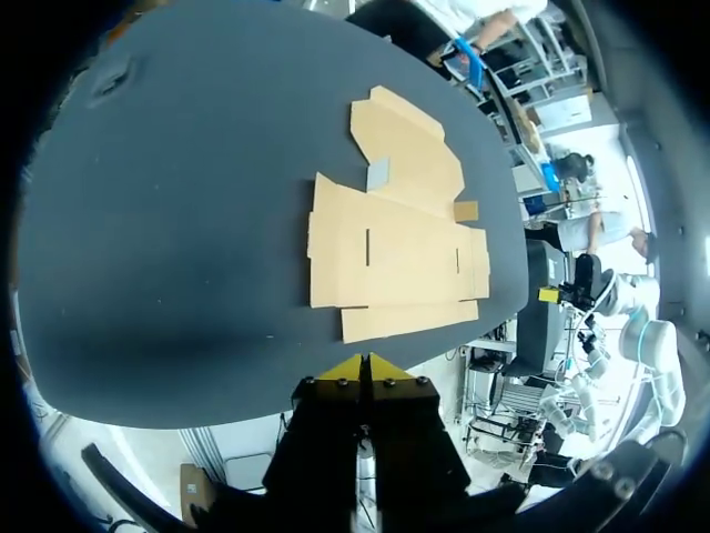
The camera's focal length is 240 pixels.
Q: Depth reading at point <229, 254>?
a. 7.7 centimeters b. 12.0 centimeters c. 4.9 centimeters d. 18.7 centimeters
A: d. 18.7 centimeters
Q: Depth reading at point <482, 363>?
a. 157.4 centimeters b. 111.9 centimeters
A: a. 157.4 centimeters
Q: Depth reading at point <439, 177>?
a. 24.3 centimeters b. 93.1 centimeters c. 59.5 centimeters d. 38.0 centimeters
A: d. 38.0 centimeters
Q: Depth reading at point <176, 198>?
a. 15.6 centimeters b. 9.6 centimeters c. 25.2 centimeters d. 40.8 centimeters
A: a. 15.6 centimeters
Q: Depth reading at point <202, 411>?
a. 31.4 centimeters b. 10.8 centimeters c. 22.0 centimeters d. 15.4 centimeters
A: d. 15.4 centimeters
Q: Depth reading at point <184, 214>?
a. 16.1 centimeters b. 7.9 centimeters c. 3.9 centimeters
A: a. 16.1 centimeters
Q: What's the depth of point <408, 231> in this frame?
a. 32.1 centimeters b. 70.1 centimeters c. 14.7 centimeters d. 6.7 centimeters
A: a. 32.1 centimeters
Q: What is the true 3D distance from point <482, 363> to point <229, 254>?
a. 52.3 centimeters b. 187.7 centimeters c. 122.6 centimeters d. 80.0 centimeters
A: b. 187.7 centimeters
